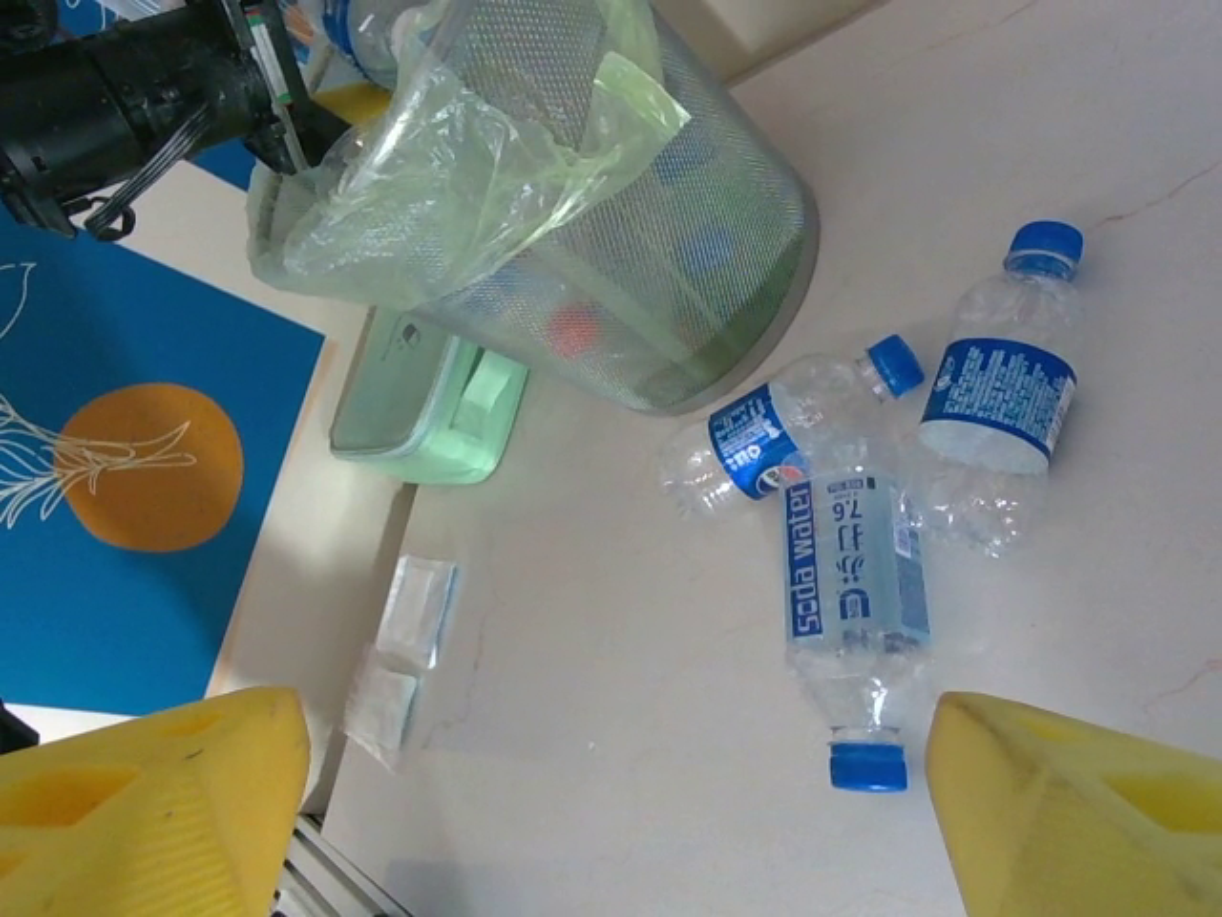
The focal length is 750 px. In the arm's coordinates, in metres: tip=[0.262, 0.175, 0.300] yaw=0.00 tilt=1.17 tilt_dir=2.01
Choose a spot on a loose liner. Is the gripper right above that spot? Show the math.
Loose liner: pixel (476, 172)
Spot straight below the gripper: (1188, 830)
Offset right in the image ≈ -0.132 m
Offset up in the image ≈ 0.253 m
Image right, in the arm's axes = (cos(yaw), sin(yaw)) = (cos(0.00), sin(0.00)) = (1.000, 0.000)
Image up, in the arm's axes = (-sin(yaw), cos(yaw)) = (0.000, 1.000)
Move = offset right × image right + offset up × image up = -0.132 × (1.000, 0.000) + 0.253 × (0.000, 1.000) = (-0.132, 0.253) m
Target = tip + move = (0.262, 0.175) + (-0.132, 0.253) = (0.130, 0.428) m
Distance to move = √((-0.132)² + 0.253²) = 0.285 m
Lined up (within 0.02 m)? 0.285 ≥ 0.02, so no
